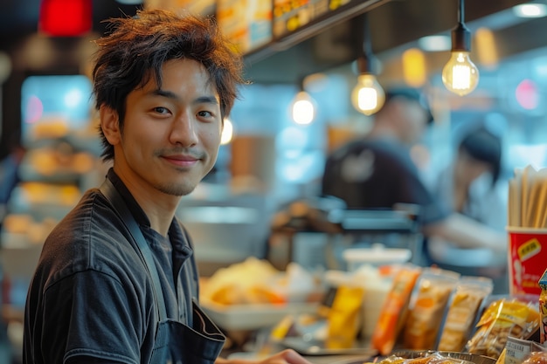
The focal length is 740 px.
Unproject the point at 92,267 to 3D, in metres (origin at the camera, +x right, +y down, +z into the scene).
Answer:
(-0.39, 0.19, 1.61)

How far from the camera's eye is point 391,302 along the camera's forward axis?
2514 millimetres

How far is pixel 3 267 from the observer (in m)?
7.35

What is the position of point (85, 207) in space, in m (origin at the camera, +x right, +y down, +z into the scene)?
(-0.47, 0.06, 1.84)

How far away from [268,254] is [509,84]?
437 cm

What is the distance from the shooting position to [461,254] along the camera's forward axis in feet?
18.4

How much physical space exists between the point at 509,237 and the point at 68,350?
1195mm

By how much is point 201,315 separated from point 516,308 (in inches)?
35.0

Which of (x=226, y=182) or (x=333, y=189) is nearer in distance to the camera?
(x=333, y=189)

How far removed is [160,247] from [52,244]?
0.36m

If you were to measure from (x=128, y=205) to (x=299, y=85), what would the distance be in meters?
2.32

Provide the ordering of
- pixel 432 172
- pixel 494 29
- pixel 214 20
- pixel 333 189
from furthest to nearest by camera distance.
1. pixel 432 172
2. pixel 333 189
3. pixel 494 29
4. pixel 214 20

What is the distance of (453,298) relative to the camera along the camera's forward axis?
2.27 m

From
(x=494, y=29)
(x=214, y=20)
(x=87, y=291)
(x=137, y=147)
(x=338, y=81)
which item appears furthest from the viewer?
(x=338, y=81)

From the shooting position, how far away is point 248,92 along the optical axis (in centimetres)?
993

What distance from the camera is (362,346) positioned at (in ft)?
9.39

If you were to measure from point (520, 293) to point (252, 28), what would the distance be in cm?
203

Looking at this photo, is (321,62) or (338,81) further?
(338,81)

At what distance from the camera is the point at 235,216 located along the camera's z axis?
5988mm

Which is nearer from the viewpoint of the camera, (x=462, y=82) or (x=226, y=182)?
(x=462, y=82)

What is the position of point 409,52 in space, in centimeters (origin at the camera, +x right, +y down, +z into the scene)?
(117, -111, 637)

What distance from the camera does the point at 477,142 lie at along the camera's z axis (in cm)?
561

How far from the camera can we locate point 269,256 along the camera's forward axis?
188 inches
